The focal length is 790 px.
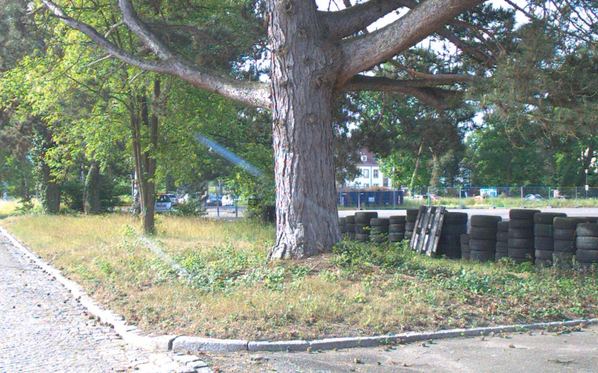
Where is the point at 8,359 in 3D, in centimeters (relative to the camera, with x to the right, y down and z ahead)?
(-277, 157, 744)

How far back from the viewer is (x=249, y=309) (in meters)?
8.44

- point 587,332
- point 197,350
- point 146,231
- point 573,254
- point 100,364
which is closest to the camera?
point 100,364

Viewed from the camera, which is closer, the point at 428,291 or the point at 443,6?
the point at 428,291

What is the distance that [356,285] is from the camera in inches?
381

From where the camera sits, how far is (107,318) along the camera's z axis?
990 centimetres

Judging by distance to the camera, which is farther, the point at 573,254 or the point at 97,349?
the point at 573,254

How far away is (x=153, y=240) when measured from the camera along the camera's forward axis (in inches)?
759

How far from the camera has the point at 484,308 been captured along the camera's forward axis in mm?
9014

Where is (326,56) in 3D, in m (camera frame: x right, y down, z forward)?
(0.40, -1.83, 11.64)

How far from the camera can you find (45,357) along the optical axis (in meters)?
7.43

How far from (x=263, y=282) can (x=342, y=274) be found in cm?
107

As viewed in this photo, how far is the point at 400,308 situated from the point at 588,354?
7.16ft

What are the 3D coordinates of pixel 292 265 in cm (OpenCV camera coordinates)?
(-9, 104, 1084)

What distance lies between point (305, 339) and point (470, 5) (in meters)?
5.16

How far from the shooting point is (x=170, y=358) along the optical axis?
7.28 metres

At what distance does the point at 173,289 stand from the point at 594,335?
16.6 feet

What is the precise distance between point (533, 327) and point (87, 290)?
22.2 ft

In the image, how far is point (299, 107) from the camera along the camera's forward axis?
1160 cm

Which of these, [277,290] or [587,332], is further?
[277,290]

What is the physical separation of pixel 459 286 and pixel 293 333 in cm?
270

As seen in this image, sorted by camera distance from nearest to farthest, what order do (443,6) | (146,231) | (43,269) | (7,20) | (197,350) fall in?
(197,350)
(443,6)
(7,20)
(43,269)
(146,231)

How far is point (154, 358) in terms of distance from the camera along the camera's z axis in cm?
747
